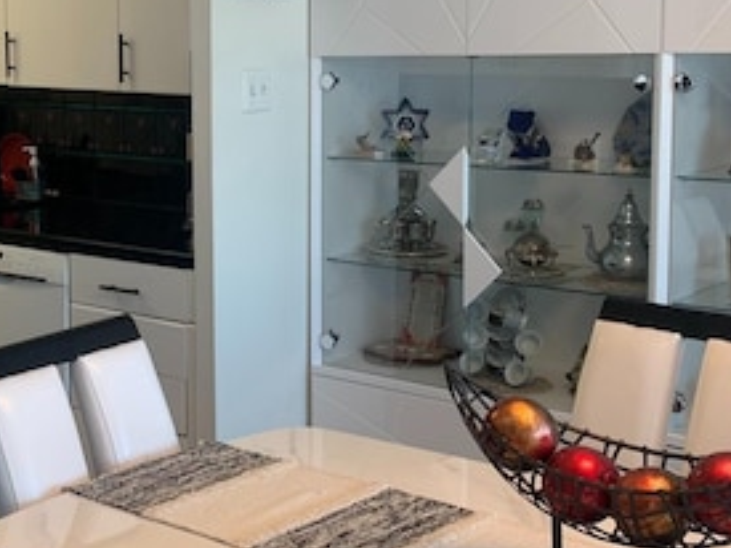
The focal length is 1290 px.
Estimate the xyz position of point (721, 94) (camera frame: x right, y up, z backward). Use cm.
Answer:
(89, 46, -336)

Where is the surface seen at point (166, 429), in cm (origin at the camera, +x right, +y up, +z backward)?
(-38, -30, -246)

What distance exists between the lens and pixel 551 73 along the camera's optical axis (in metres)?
3.60

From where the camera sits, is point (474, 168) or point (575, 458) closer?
point (575, 458)

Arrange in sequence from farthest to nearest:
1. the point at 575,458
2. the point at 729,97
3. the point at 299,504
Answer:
the point at 729,97, the point at 299,504, the point at 575,458

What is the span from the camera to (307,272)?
389 cm

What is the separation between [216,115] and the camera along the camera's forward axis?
348 centimetres

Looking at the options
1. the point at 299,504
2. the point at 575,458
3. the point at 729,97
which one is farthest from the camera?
the point at 729,97

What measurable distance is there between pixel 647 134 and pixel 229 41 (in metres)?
1.13

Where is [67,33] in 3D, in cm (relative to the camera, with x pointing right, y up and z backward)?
(-96, 78, -409)

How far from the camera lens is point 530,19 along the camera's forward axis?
11.2 ft

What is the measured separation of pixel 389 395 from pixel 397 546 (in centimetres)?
179

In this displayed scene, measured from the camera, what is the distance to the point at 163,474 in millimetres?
2256

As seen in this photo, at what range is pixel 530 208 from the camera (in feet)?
12.3

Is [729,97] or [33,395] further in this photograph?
[729,97]

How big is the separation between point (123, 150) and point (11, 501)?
249 centimetres

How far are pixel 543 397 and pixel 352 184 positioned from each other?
85 centimetres

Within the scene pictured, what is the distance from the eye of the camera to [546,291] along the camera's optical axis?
3729 mm

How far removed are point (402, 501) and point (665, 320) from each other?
724 millimetres

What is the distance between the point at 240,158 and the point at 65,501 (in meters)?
1.63

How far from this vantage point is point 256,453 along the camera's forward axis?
7.83 feet

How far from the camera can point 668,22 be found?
322cm
